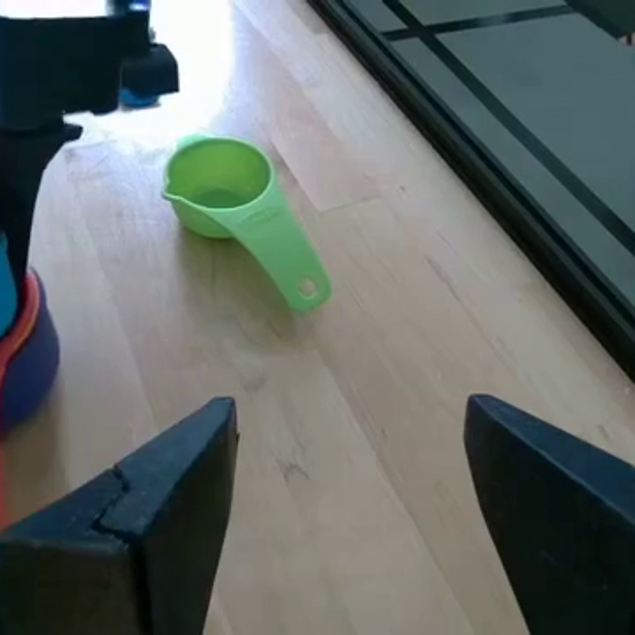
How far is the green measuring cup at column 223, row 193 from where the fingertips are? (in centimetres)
about 28.6 cm
